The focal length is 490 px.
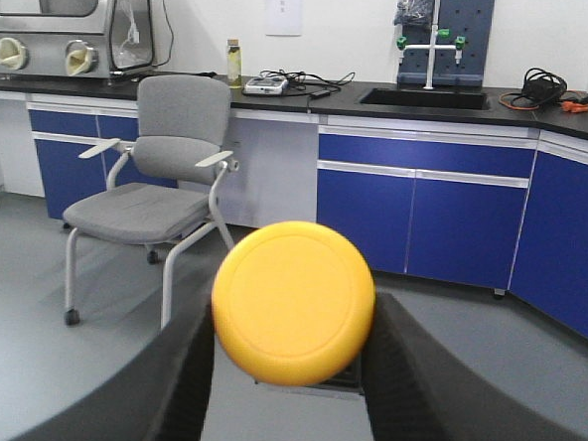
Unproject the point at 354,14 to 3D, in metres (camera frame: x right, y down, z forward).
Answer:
(0.290, -1.000, 2.370)

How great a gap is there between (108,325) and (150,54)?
150.7cm

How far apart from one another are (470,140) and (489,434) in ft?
6.063

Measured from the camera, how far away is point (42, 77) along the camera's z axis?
7.983 ft

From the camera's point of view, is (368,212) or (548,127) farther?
(368,212)

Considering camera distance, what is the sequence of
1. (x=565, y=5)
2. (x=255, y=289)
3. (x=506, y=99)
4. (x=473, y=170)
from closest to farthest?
(x=255, y=289) → (x=473, y=170) → (x=506, y=99) → (x=565, y=5)

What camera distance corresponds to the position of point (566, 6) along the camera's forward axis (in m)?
2.131

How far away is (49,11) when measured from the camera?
2.370 meters

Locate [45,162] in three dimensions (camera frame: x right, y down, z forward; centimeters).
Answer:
(-123.0, -28.8, 243.1)

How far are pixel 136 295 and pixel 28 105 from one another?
108.0 cm

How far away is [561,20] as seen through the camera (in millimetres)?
2159

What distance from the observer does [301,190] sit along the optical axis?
2385 mm

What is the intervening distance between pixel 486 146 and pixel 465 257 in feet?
1.511

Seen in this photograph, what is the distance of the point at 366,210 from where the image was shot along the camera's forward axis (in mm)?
2010

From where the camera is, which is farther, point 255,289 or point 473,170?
point 473,170

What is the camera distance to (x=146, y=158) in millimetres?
2028

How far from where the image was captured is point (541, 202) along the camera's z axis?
69.19 inches

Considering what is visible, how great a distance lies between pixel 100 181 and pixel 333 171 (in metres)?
1.165

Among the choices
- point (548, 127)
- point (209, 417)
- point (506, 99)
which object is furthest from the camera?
point (506, 99)

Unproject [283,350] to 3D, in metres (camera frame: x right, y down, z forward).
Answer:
(-0.002, 0.027, 0.105)

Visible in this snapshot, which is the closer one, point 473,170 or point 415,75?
point 473,170

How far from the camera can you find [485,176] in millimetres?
1819

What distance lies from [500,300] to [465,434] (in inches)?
85.08
